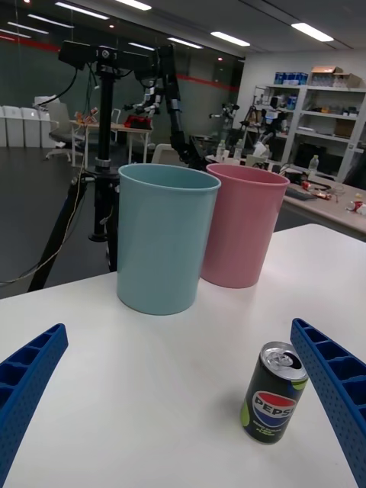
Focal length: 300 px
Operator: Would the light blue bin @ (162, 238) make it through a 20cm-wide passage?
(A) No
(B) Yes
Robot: B
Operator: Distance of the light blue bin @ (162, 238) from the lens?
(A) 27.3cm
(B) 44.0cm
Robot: B
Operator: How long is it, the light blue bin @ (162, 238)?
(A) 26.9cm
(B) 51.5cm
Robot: A
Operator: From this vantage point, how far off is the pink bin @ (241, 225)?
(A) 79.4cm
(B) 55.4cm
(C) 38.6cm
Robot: B
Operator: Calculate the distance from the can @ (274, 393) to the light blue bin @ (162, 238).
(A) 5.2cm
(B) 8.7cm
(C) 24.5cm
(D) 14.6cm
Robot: C
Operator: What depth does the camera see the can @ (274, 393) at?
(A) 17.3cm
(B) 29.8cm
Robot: B
